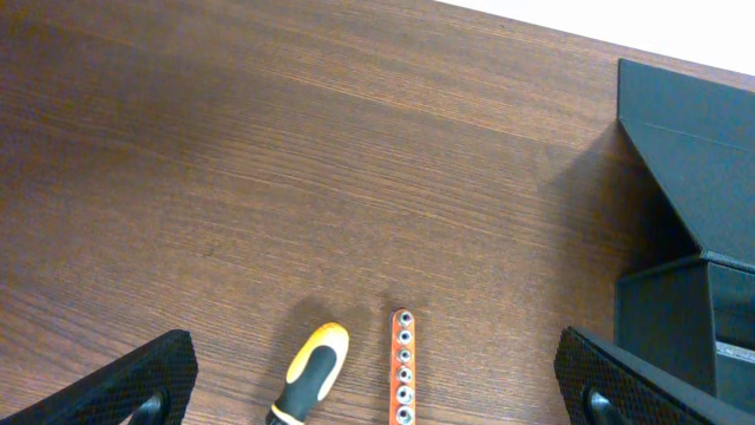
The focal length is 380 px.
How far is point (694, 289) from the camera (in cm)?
23.9
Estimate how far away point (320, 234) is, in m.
0.309
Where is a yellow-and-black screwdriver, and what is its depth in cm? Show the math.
Location: (313, 372)
Endpoints: (289, 367), (330, 388)
Size in pixels = √((330 - 289)² + (388 - 367)²) = 46 px
Real size ≈ 3.0 cm
Distance from the camera = focal length · real size / size in pixels = 380 · 3.0 / 46 = 24.8 cm
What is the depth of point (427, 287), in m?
0.301
